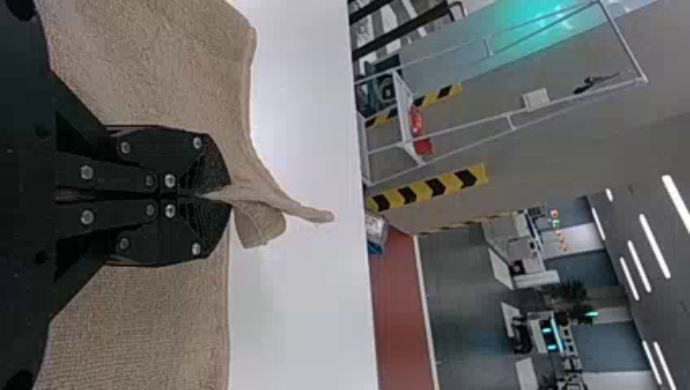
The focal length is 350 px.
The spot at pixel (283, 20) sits 48.5 centimetres from the camera.
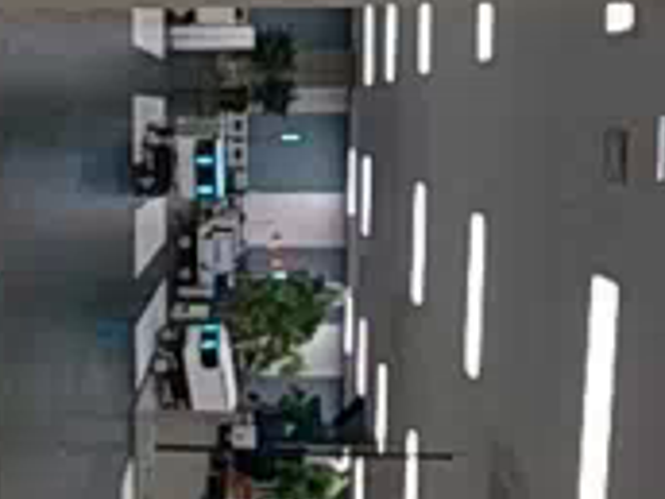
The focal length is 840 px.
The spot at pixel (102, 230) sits 536.2 centimetres from the camera.
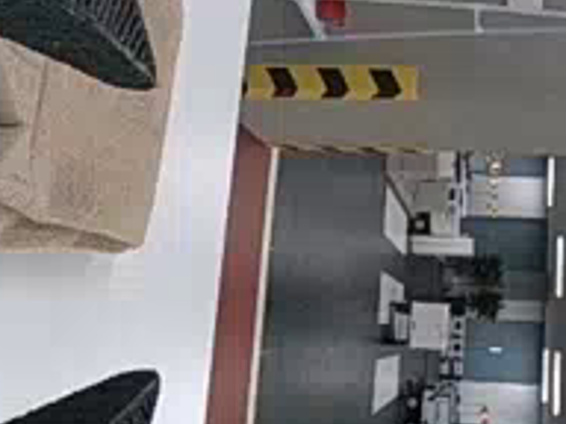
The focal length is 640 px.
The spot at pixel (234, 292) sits 292.8 centimetres from the camera.
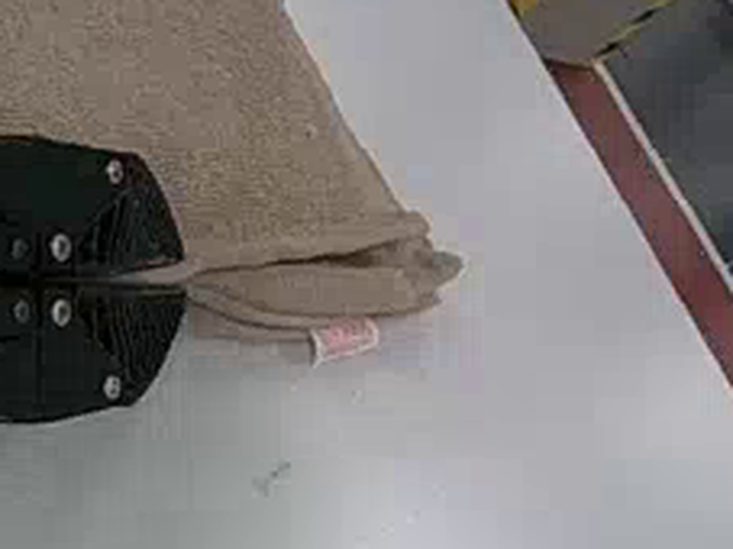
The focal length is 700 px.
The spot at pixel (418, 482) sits 24.9 centimetres from the camera.
